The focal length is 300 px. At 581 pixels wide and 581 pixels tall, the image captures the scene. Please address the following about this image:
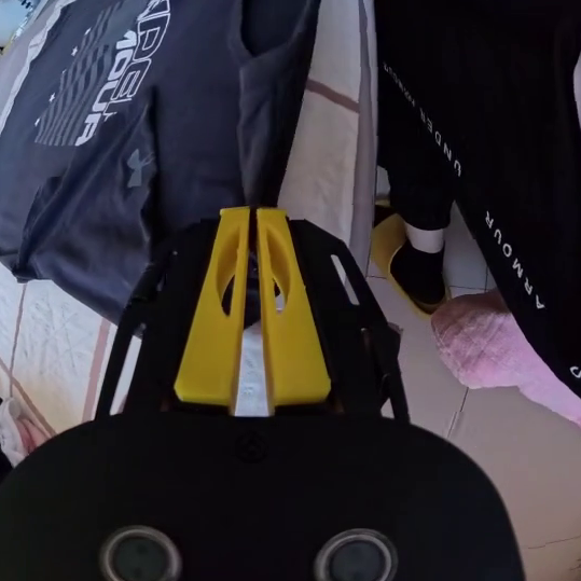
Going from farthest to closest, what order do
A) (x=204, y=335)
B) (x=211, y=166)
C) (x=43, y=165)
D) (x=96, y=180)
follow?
1. (x=43, y=165)
2. (x=96, y=180)
3. (x=211, y=166)
4. (x=204, y=335)

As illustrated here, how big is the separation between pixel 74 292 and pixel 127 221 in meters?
0.093

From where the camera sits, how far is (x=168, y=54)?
22.2cm

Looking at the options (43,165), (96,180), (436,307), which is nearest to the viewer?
(96,180)

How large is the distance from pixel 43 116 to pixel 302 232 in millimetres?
575

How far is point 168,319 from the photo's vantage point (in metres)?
0.078

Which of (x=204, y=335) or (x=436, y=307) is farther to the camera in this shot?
(x=436, y=307)

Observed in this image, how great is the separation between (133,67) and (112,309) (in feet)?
0.890

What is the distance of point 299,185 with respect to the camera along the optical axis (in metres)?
0.217

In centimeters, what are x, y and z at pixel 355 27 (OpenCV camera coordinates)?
(8.0, -26.1, 23.1)

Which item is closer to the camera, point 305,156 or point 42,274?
point 305,156

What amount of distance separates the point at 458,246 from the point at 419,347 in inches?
10.09

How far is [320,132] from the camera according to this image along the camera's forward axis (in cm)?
22.1

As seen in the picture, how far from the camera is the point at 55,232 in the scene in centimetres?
25.7

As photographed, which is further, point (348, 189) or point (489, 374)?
point (489, 374)

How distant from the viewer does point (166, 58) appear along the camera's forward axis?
8.74 inches

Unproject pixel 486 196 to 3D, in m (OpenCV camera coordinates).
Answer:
(0.183, -0.074, 0.240)

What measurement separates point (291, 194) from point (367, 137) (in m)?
0.107

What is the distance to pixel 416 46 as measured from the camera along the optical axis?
0.274 m

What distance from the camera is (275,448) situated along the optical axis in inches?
2.18

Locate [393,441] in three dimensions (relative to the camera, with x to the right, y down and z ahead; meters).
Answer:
(0.021, 0.031, 0.058)

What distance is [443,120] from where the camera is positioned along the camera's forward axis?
265 millimetres

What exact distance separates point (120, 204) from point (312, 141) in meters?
0.171
